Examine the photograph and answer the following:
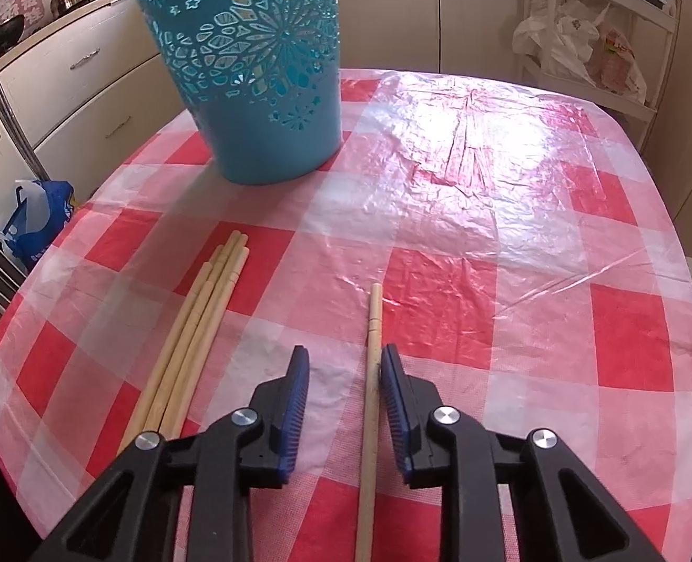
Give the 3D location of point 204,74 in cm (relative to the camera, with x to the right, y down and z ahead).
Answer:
(-7.6, -11.1, 13.6)

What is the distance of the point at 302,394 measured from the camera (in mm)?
102

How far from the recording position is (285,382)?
0.318 ft

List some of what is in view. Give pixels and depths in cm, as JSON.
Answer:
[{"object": "basket", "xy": [260, 62], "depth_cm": 13.6}, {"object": "whole desk", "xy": [502, 252], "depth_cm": 15.5}, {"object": "single chopstick", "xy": [370, 399], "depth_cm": 12.1}]

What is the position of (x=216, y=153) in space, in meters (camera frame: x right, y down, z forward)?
(-0.090, -0.088, 0.199)

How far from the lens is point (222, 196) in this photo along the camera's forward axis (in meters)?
0.21

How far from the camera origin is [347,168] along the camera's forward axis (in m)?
0.21

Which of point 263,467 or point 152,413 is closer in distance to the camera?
point 263,467

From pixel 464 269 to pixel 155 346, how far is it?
0.16 m

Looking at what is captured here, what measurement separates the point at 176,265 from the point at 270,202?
7.2 cm

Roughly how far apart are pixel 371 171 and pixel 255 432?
177mm

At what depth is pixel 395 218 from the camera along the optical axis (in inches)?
7.00

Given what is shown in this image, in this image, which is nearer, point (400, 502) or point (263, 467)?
point (263, 467)

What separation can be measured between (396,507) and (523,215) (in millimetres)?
165

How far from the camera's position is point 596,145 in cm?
20.2

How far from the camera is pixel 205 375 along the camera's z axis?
0.444ft

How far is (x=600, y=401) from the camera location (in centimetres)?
10.1

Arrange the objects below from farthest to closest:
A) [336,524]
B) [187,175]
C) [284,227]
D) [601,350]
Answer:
1. [187,175]
2. [284,227]
3. [601,350]
4. [336,524]
